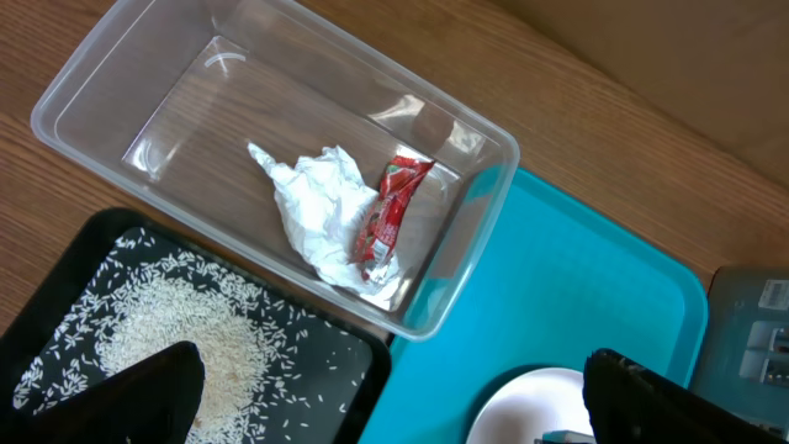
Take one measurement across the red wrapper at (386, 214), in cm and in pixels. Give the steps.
Physical span: about 3.1 cm
Endpoints: (370, 207), (400, 221)
Span in the image = sqrt((400 - 370)^2 + (221 - 207)^2) = 33 px
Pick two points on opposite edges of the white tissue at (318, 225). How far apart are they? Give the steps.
Physical span: about 8.3 cm
Endpoints: (288, 239), (373, 201)
Span in the image = sqrt((373 - 288)^2 + (239 - 201)^2) = 93 px
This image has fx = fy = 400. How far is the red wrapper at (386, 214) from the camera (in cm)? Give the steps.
Depth = focal length * physical span / span in the image = 400 * 3.1 / 33 = 37.6 cm
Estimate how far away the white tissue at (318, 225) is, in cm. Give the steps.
Depth = focal length * physical span / span in the image = 400 * 8.3 / 93 = 35.7 cm
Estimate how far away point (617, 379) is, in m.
0.08
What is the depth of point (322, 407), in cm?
35.7
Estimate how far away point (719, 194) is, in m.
0.49
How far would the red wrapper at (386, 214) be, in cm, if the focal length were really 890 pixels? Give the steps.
Depth = focal length * physical span / span in the image = 890 * 3.1 / 33 = 83.6 cm
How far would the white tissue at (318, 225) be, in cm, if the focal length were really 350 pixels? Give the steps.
Depth = focal length * physical span / span in the image = 350 * 8.3 / 93 = 31.2 cm
